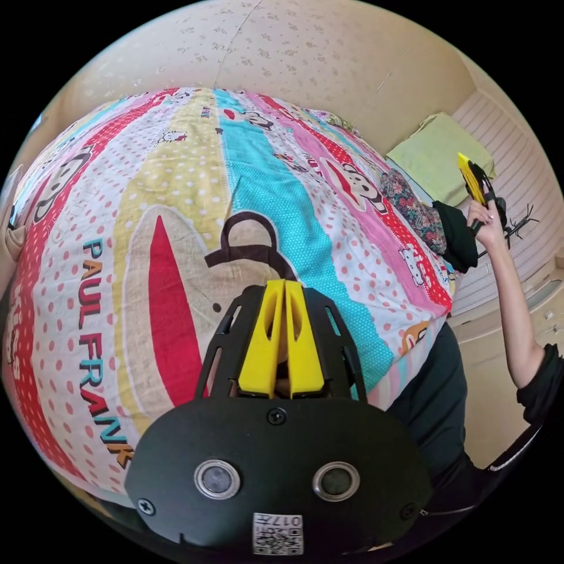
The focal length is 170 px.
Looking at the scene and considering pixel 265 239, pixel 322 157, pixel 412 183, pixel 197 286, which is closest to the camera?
pixel 197 286

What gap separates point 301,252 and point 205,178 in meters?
0.149

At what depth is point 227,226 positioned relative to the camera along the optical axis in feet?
0.480

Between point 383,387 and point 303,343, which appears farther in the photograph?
point 383,387

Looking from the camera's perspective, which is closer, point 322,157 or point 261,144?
point 261,144

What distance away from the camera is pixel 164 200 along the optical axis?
12.9 centimetres

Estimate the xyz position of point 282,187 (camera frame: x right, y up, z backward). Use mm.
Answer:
(-1, 137, -203)

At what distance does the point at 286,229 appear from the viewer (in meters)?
0.175

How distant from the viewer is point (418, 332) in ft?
0.499

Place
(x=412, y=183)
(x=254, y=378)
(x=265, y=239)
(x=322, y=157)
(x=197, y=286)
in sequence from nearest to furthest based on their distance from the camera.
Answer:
(x=254, y=378) → (x=197, y=286) → (x=265, y=239) → (x=322, y=157) → (x=412, y=183)

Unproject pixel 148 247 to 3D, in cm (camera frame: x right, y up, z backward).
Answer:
(-11.0, 3.3, -10.8)

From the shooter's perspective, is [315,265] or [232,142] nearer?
[315,265]

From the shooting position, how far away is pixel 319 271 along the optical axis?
173mm

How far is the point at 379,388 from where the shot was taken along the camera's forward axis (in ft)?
0.441

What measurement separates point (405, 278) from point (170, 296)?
331mm

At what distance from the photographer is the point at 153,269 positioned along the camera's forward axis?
0.342 ft

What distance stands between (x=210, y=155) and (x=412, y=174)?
2418mm

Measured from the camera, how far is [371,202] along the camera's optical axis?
1.159 ft

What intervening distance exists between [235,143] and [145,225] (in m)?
0.251

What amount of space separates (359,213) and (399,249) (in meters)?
0.110

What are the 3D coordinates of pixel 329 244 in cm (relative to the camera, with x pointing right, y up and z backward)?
(5.4, 5.0, -18.5)

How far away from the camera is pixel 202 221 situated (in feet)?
0.447

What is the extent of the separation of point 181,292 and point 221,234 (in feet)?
0.208
